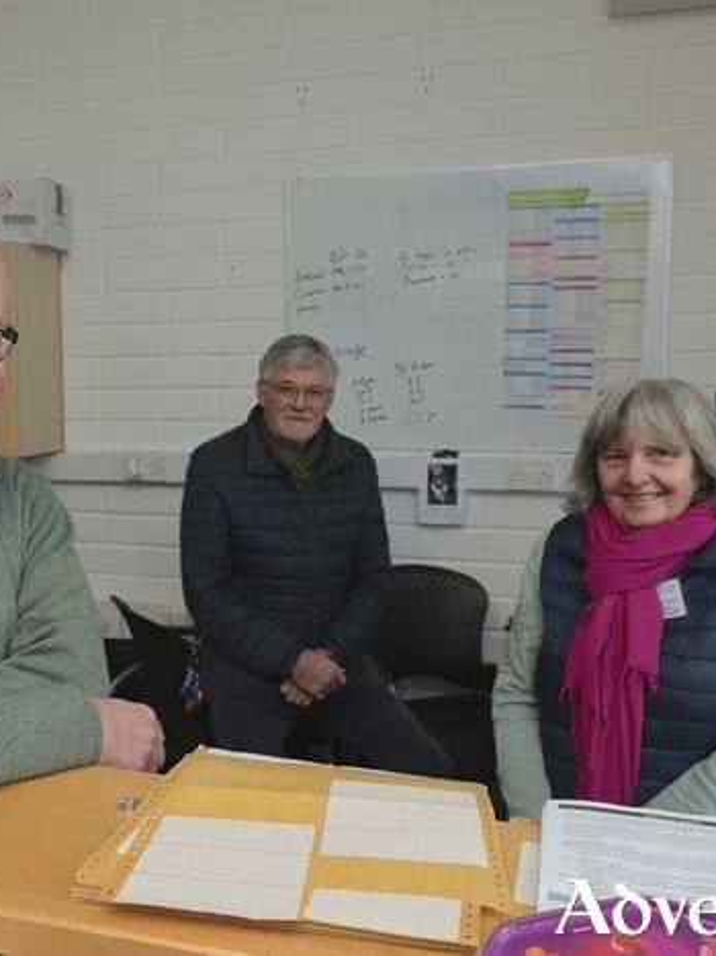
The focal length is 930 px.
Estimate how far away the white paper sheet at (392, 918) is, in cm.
77.8
